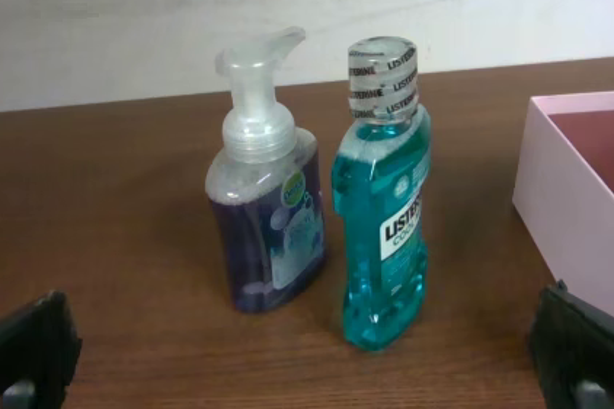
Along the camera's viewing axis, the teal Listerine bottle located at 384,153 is 21 centimetres out.
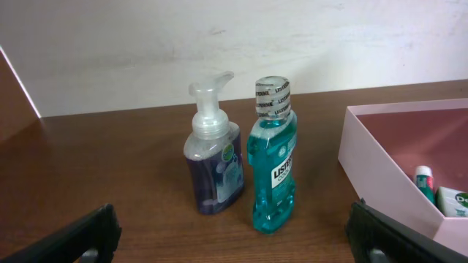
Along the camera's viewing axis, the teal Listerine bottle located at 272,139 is 21 centimetres out.
